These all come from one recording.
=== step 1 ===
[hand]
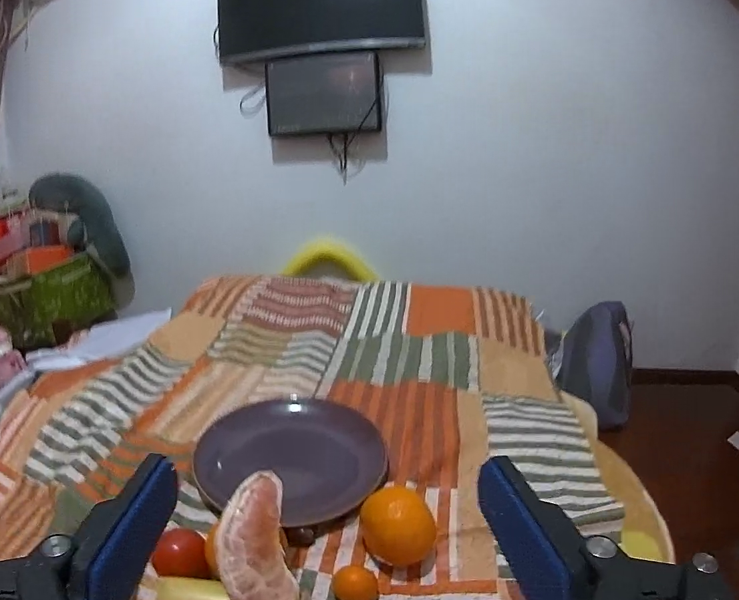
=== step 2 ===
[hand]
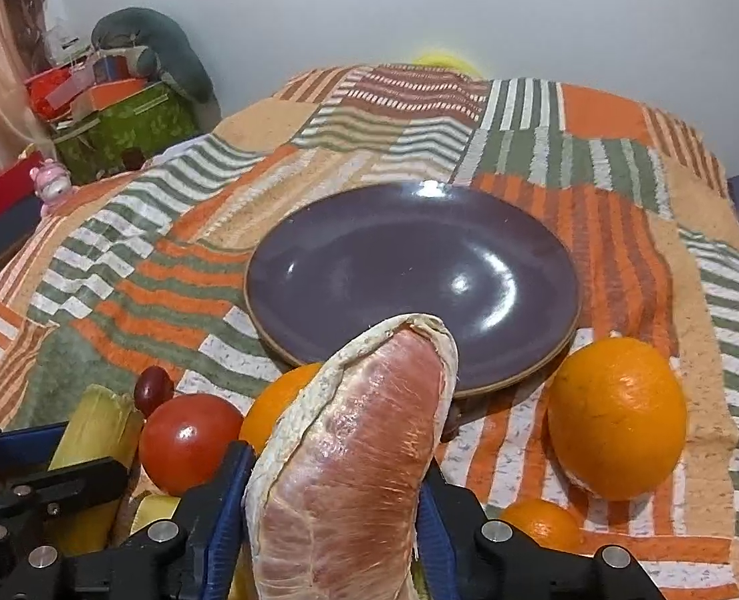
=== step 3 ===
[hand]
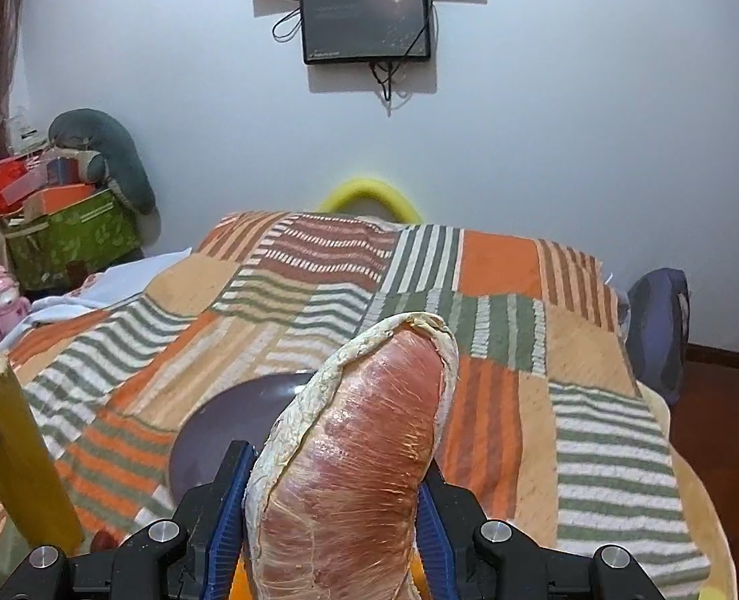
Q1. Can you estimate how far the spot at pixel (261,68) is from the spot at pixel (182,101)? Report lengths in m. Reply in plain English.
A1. About 0.35 meters apart.

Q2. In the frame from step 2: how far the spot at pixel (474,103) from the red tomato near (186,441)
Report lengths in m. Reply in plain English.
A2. 0.52 meters

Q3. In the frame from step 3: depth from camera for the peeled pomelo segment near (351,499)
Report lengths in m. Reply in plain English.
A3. Maybe 0.08 meters.

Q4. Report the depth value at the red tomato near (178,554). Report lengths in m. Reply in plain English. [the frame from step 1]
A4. 0.24 meters, roughly.

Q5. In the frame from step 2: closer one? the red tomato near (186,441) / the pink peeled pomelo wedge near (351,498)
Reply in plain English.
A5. The pink peeled pomelo wedge is in front.

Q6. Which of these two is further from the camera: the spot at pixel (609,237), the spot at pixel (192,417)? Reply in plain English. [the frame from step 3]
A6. The spot at pixel (609,237) is further.

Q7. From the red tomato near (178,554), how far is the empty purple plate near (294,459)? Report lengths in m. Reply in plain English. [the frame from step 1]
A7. roughly 0.17 meters

